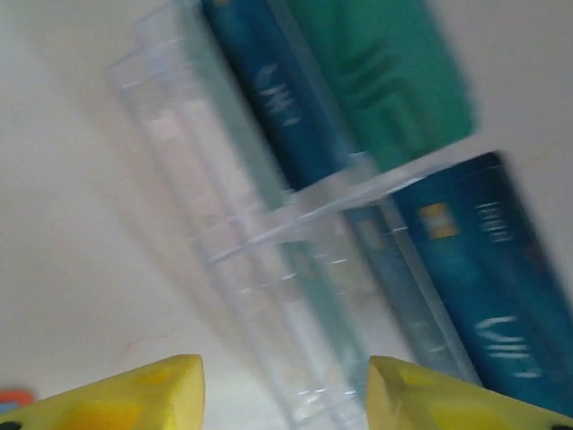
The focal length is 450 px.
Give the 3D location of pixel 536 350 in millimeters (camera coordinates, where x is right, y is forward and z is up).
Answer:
(72, 128, -39)

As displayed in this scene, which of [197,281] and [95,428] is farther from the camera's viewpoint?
[197,281]

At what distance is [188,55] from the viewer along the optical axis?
0.729 feet

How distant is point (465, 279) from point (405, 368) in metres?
0.060

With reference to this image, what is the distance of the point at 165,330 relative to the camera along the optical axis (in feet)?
0.762

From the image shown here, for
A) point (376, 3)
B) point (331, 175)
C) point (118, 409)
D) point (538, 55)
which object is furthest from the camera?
point (538, 55)

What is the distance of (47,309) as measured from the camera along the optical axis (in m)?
0.234

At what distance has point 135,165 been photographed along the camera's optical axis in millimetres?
227

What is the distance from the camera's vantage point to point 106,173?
228 mm

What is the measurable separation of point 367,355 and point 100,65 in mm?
202

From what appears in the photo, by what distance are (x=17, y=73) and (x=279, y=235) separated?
0.522ft

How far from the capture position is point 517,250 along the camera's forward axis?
4.80 inches

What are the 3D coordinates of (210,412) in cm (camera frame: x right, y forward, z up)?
(-4.0, 23.4, -10.5)

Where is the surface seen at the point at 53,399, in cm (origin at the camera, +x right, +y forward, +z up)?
(-3.8, 7.1, -3.0)

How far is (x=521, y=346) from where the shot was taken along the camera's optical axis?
13.0 centimetres

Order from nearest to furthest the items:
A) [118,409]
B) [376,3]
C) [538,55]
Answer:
[118,409], [376,3], [538,55]

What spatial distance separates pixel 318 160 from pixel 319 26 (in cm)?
4.1

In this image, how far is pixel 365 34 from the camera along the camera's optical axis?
0.125 meters

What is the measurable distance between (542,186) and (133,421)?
219 mm

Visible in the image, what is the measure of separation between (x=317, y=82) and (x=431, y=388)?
0.317 ft

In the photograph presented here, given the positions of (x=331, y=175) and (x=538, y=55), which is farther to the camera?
(x=538, y=55)

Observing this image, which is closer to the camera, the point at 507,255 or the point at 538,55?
the point at 507,255

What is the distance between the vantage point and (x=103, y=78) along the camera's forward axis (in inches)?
8.86
